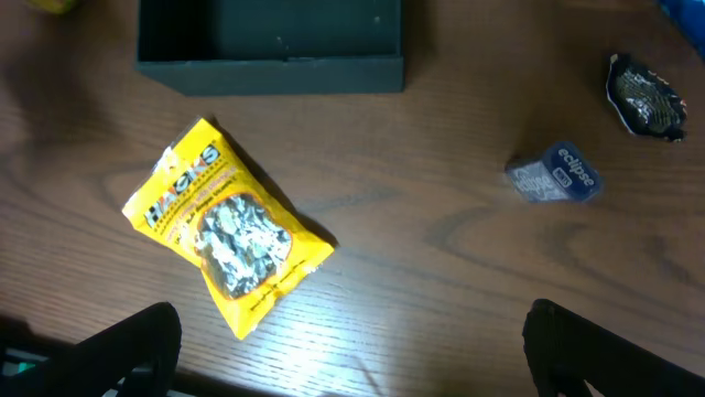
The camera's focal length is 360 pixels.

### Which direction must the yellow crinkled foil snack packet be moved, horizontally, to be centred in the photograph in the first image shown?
right

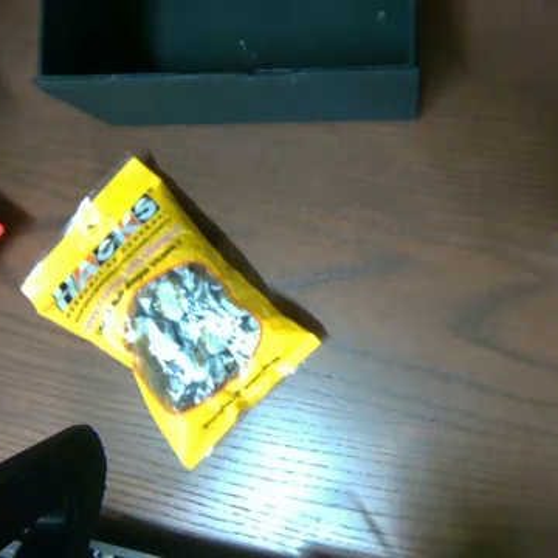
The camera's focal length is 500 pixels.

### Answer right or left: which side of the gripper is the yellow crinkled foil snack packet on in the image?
left

